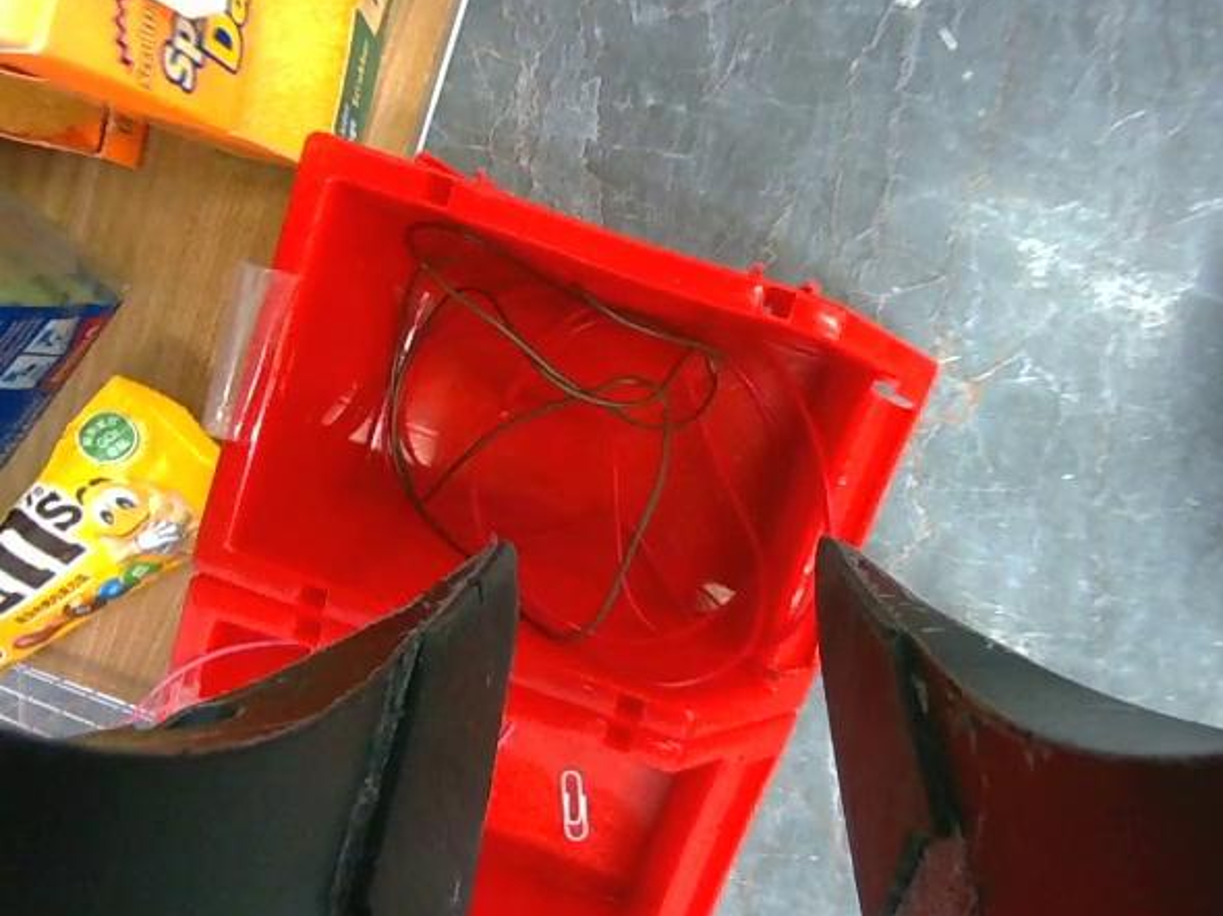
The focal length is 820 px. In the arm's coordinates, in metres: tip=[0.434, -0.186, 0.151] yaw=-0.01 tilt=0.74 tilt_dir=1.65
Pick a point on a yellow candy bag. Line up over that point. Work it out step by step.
Yellow candy bag: pixel (83, 506)
Where the gripper would land: (699, 465)
Offset right in the image ≈ -0.189 m
Offset up in the image ≈ -0.008 m
Image right, in the arm's axes = (cos(yaw), sin(yaw)) = (cos(-0.01), sin(-0.01)) = (1.000, -0.010)
Image up, in the arm's axes = (-sin(yaw), cos(yaw)) = (0.010, 1.000)
Move = offset right × image right + offset up × image up = -0.189 × (1.000, -0.010) + (-0.008) × (0.010, 1.000) = (-0.189, -0.006) m
New position = tip + move = (0.434, -0.186) + (-0.189, -0.006) = (0.245, -0.192) m
Length of the move = √((-0.189)² + (-0.006)²) = 0.189 m
Lined up before the move (within 0.02 m)? 0.189 ≥ 0.02, so no
